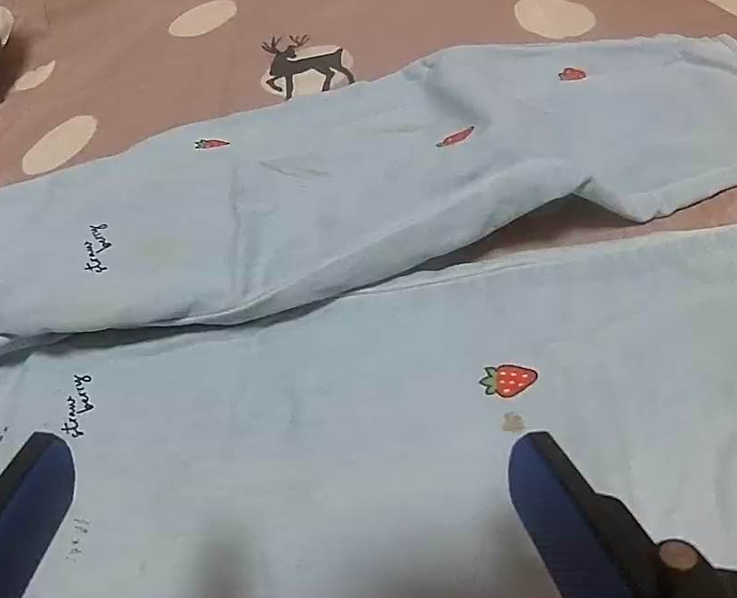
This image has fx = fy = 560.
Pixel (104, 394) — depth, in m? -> 0.225
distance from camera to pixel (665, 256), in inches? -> 9.1
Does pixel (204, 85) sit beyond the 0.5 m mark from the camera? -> No.
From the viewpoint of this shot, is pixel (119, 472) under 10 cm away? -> No.
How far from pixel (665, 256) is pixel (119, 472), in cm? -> 25.4
